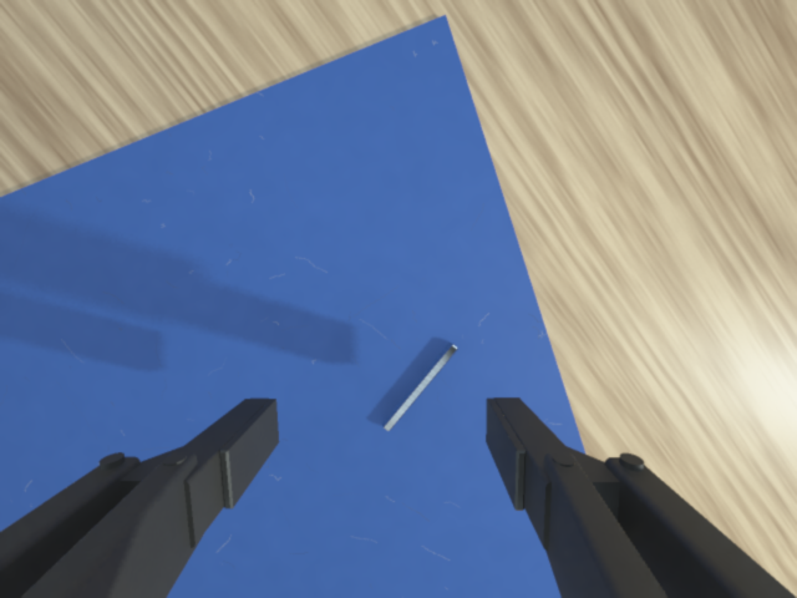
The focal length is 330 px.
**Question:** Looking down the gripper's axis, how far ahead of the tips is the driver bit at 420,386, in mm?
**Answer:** 28mm.

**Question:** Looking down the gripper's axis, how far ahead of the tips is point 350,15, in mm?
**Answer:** 31mm.

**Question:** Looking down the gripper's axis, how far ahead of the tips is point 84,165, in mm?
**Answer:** 26mm.

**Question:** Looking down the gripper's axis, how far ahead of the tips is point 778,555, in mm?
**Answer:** 42mm.

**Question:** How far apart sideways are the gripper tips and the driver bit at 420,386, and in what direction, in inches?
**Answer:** 0.6in right.

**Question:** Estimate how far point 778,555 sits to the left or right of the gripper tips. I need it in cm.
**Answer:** 19.6cm right.

